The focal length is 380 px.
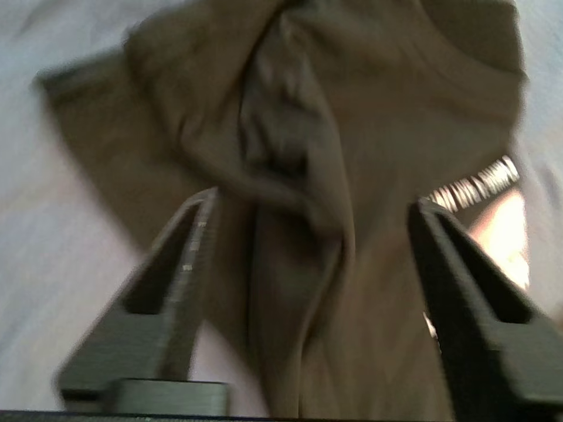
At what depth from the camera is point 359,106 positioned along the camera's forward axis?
20.7 cm

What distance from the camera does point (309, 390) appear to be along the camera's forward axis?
14.6 cm

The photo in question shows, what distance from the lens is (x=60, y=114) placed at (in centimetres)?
16.0

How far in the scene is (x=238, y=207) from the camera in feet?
0.433

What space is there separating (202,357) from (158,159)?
0.318 feet

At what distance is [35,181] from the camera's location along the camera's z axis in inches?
6.31

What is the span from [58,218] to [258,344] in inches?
4.25

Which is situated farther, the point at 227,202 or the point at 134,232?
the point at 134,232

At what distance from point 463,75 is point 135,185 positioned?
0.197m

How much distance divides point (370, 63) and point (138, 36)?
11.7cm

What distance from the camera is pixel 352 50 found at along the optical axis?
199 millimetres

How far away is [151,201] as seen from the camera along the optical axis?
0.172 meters

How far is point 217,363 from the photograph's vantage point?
0.611 ft

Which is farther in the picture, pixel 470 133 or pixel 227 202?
pixel 470 133

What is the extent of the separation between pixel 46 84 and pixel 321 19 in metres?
0.128

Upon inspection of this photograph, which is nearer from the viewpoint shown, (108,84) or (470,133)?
(108,84)

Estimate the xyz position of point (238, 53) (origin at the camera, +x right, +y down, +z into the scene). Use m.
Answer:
(-0.020, -0.075, 0.182)

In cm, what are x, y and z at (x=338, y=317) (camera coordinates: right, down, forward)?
(2.1, 4.1, 14.4)

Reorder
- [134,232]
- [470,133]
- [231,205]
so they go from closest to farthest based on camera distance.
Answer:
[231,205] → [134,232] → [470,133]

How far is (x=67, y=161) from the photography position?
0.162 metres

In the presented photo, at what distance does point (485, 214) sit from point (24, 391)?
25.1 cm

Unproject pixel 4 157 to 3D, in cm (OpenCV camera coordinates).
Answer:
(-11.4, -2.2, 15.6)

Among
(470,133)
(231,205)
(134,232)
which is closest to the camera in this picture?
(231,205)
